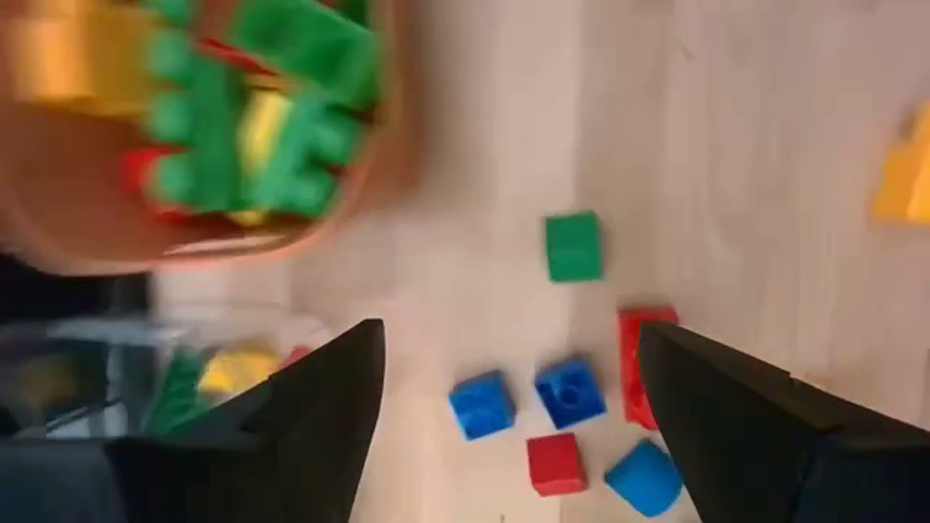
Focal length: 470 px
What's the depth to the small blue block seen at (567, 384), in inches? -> 11 in.
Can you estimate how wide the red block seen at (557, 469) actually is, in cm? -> 3 cm.
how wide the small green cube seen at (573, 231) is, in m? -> 0.03 m.
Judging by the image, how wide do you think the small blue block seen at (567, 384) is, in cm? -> 3 cm.
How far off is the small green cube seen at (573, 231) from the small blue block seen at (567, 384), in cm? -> 9 cm.
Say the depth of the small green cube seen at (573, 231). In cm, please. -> 27 cm.
